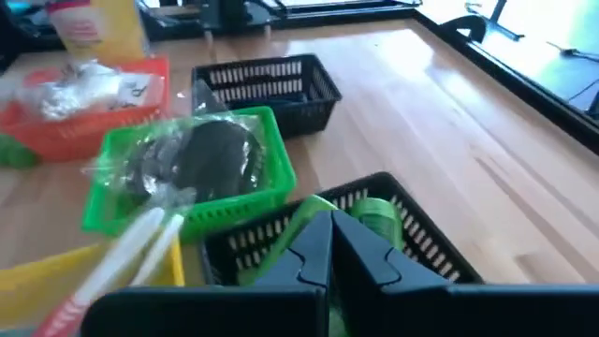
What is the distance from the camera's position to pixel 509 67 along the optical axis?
45.0 cm

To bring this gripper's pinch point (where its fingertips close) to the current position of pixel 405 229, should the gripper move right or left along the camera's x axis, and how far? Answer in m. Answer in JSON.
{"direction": "right", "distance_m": 0.067}

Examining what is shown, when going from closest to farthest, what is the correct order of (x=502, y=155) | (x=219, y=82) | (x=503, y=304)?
(x=503, y=304) < (x=502, y=155) < (x=219, y=82)

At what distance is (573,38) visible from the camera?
8.449 feet

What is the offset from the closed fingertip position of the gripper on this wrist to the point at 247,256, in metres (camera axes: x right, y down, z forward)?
(-0.054, 0.047, 0.118)

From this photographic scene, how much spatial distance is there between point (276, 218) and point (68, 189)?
9.09 inches

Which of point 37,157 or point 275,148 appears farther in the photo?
point 37,157

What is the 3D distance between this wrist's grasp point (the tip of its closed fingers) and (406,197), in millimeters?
139

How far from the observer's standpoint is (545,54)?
8.036ft

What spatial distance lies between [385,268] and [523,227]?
281 mm

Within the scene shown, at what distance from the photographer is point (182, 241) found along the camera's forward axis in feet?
0.817

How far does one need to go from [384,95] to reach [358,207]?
0.251 meters

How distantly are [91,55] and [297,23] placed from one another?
35.5 centimetres

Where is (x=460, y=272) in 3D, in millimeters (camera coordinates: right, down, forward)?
(100, 67, 194)

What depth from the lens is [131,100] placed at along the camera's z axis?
32.9 cm

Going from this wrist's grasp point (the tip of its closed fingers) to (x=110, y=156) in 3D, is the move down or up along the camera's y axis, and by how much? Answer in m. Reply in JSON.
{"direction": "up", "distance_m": 0.029}

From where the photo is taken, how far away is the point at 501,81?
0.452 meters

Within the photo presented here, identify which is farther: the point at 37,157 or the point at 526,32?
the point at 526,32

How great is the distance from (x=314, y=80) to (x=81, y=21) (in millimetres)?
302

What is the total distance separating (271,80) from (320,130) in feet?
0.331

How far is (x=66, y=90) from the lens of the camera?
288 millimetres

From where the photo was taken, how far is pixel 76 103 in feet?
0.934

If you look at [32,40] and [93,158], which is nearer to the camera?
[93,158]

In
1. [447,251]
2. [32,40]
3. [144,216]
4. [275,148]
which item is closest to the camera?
[144,216]

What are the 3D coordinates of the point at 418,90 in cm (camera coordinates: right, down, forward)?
(16.4, -11.3, 43.7)

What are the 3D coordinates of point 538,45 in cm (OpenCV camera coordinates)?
(200.5, -105.9, 257.4)

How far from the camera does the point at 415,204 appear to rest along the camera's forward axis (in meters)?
0.226
